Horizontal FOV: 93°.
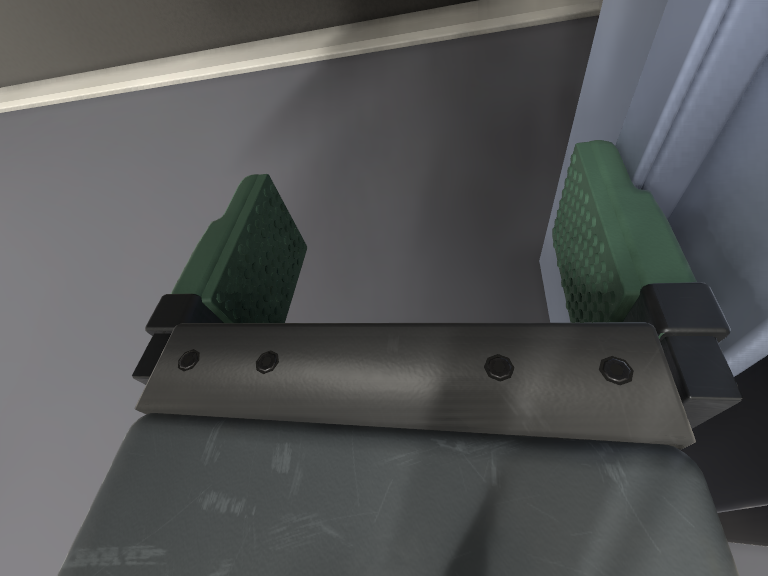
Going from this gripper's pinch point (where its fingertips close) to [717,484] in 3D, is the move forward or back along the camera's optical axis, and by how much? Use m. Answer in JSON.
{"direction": "back", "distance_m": 0.038}

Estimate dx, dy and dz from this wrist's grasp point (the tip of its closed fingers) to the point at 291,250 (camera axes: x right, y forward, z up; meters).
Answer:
(-0.046, 0.009, -0.015)

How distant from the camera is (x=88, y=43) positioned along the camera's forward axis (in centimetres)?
74.6

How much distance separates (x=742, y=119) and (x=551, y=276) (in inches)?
6.37

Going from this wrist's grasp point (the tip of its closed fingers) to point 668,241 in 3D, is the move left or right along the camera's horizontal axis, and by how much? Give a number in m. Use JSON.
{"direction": "right", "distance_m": 0.049}

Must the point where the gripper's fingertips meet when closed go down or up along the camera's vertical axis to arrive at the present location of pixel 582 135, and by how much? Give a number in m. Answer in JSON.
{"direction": "up", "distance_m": 0.040}

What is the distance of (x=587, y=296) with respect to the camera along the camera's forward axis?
0.305ft

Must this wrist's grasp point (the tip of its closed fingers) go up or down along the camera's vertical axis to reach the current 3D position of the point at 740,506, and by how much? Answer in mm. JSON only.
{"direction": "down", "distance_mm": 80}

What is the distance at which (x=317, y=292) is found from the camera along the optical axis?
0.332 meters

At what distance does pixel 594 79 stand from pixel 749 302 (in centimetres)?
11.9

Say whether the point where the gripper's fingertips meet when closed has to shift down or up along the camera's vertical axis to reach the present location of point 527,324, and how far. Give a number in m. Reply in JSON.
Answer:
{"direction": "down", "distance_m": 0.036}

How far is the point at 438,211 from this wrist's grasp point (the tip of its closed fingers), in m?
0.244

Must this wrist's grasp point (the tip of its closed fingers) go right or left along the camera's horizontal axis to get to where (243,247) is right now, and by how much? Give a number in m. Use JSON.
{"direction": "left", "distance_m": 0.052}

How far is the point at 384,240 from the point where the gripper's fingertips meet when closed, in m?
0.227

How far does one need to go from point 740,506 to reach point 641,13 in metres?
0.136

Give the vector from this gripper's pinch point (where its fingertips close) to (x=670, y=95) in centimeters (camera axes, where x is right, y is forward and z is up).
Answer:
(4.7, -5.4, 0.9)

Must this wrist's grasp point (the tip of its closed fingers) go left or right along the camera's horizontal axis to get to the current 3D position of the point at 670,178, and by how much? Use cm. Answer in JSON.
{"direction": "right", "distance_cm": 5.8}

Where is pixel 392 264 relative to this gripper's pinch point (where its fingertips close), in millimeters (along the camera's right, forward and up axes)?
(-3, 207, -8)

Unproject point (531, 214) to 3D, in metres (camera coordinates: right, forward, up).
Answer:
(0.137, 0.338, 0.068)

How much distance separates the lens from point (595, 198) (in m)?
0.089
